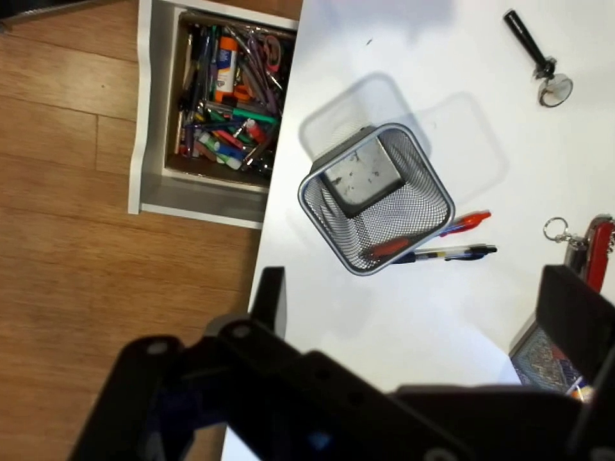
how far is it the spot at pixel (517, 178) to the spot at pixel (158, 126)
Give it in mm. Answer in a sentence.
As the crow flies, the spot at pixel (517, 178) to the spot at pixel (158, 126) is 556 millimeters.
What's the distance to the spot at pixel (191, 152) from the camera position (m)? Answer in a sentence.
From the lens, the spot at pixel (191, 152) is about 0.821 meters away.
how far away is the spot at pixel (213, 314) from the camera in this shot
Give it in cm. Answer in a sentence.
The range from the camera to the spot at pixel (213, 314) is 139.2 centimeters.
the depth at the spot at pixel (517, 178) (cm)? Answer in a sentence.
The distance between the lens and the spot at pixel (517, 178) is 47.6 centimeters.
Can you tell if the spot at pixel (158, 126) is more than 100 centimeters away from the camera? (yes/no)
no
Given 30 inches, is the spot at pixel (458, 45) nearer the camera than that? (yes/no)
yes
